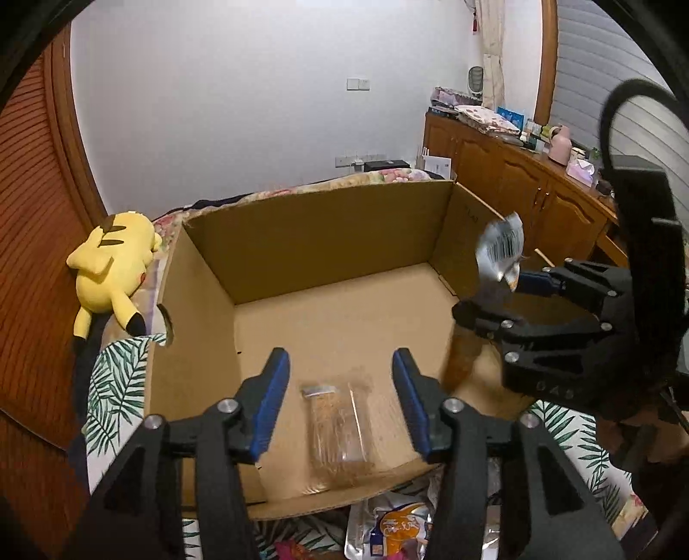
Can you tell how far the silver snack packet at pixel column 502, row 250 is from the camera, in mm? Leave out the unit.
146
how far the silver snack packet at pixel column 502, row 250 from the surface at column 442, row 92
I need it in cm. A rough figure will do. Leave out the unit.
208
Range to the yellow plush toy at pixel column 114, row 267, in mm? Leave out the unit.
556
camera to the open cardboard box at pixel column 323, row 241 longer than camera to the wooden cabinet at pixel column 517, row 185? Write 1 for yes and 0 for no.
0
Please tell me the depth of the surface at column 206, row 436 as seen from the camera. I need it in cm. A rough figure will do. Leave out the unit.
6
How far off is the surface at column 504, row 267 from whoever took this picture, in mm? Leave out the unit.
151
